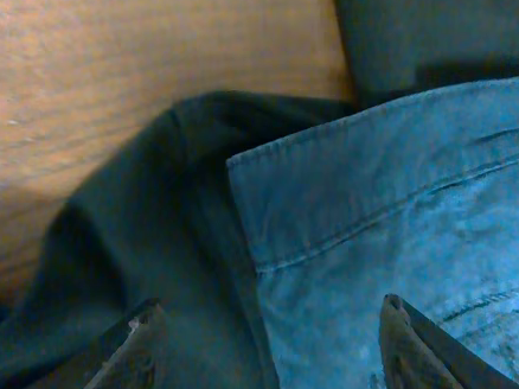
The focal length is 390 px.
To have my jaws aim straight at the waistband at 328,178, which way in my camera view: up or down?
Up, in its own frame.
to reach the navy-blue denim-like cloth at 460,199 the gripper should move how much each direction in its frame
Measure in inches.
You'd move 3.0 inches to the right, 0.1 inches up and 2.6 inches forward.
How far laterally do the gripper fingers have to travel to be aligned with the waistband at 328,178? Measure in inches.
Roughly 0.8 inches to the right for the waistband at 328,178.
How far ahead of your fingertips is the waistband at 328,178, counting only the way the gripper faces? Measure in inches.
That'd be 2.2 inches.
